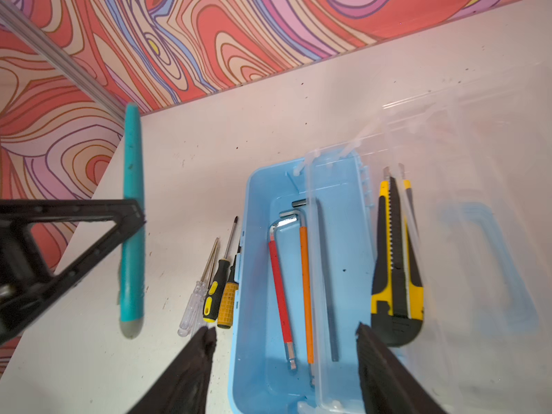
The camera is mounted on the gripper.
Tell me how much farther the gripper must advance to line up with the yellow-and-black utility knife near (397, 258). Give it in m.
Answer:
0.098m
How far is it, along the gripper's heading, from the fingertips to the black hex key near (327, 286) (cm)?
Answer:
16.1cm
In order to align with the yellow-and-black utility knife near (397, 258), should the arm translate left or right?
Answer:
Right
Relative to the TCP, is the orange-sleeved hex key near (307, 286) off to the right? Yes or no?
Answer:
Yes
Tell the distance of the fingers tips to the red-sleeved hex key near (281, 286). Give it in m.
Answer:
0.227m
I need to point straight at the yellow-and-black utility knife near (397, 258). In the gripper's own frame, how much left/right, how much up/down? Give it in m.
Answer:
Right by 0.104m, down by 0.041m
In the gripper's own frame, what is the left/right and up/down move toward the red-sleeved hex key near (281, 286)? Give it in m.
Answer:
Right by 0.005m, down by 0.146m
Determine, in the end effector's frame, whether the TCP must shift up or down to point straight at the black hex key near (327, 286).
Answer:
Down
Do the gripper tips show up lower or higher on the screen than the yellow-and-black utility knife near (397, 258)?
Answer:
Lower
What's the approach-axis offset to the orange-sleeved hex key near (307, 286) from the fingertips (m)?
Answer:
0.164m
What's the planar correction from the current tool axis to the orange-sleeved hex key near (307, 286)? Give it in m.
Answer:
Right by 0.038m, down by 0.137m
